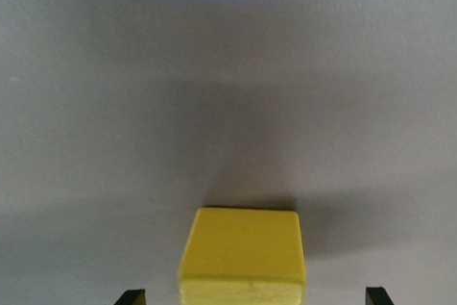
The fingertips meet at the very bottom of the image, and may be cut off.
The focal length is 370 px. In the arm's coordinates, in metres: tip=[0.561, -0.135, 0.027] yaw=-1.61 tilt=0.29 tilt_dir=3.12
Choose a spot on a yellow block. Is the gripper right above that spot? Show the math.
Yellow block: at (243, 285)
Going straight down, the gripper lands at: (256, 294)
Error right in the image ≈ -0.004 m
Error up in the image ≈ 0.019 m
Image right, in the arm's axes = (cos(yaw), sin(yaw)) = (cos(-1.61), sin(-1.61)) = (-0.039, -0.999)
Image up, in the arm's axes = (-sin(yaw), cos(yaw)) = (0.999, -0.039)
Move = error right · image right + error up · image up = -0.004 · (-0.039, -0.999) + 0.019 · (0.999, -0.039) = (0.019, 0.003) m
Goal = tip + move = (0.561, -0.135) + (0.019, 0.003) = (0.580, -0.132) m
Length of the move = √(0.019² + 0.003²) = 0.019 m
Lined up (within 0.02 m)? 0.019 < 0.02, so yes
